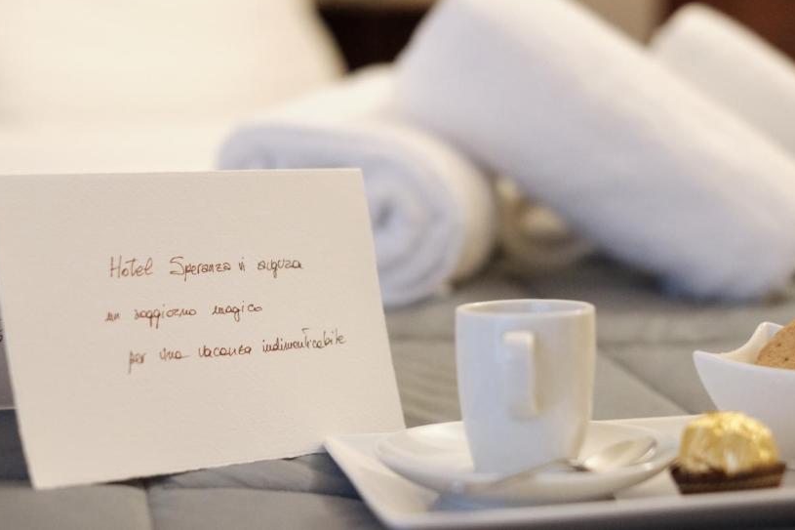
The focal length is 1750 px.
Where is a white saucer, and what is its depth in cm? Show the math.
Pixel: (457, 466)
Opposite edges: (378, 457), (666, 466)
Span in pixels = sqrt((666 - 378)^2 + (466 - 457)^2) = 288 px
Actual span ≈ 11.6 cm
Distance = focal length * actual span / span in pixels = 1750 * 11.6 / 288 = 70.5 cm
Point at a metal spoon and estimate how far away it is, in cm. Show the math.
Pixel: (572, 464)
Opposite edges: (453, 492), (655, 444)
Span in pixels = sqrt((655 - 453)^2 + (492 - 444)^2) = 208 px
Actual span ≈ 8.6 cm
Distance = focal length * actual span / span in pixels = 1750 * 8.6 / 208 = 72.4 cm
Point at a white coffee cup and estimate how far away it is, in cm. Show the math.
Pixel: (524, 379)
Opposite edges: (516, 471), (532, 299)
Span in pixels = sqrt((532 - 516)^2 + (471 - 299)^2) = 173 px
Actual span ≈ 7.0 cm
Distance = focal length * actual span / span in pixels = 1750 * 7.0 / 173 = 70.8 cm
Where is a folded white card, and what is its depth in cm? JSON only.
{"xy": [167, 318], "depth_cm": 79.1}
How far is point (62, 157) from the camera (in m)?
1.532
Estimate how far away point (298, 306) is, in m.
0.826
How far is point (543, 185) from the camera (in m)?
1.317
